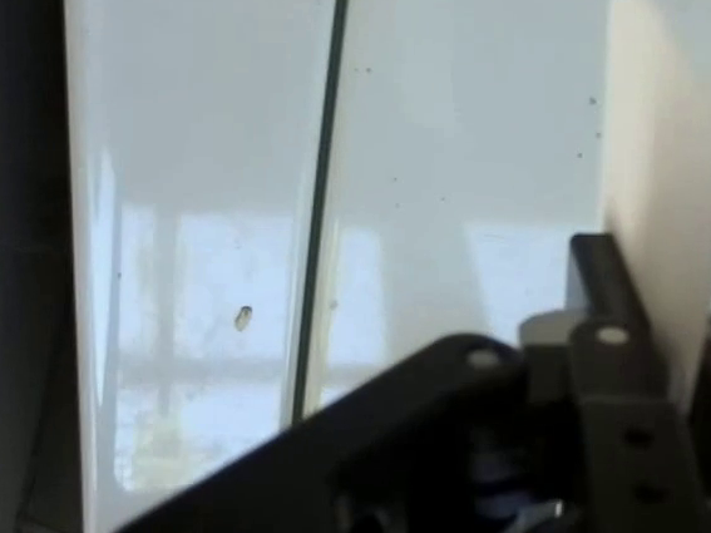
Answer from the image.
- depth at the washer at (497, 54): 0.311 m
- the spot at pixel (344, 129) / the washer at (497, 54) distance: 0.059 m
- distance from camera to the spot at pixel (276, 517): 0.094 m
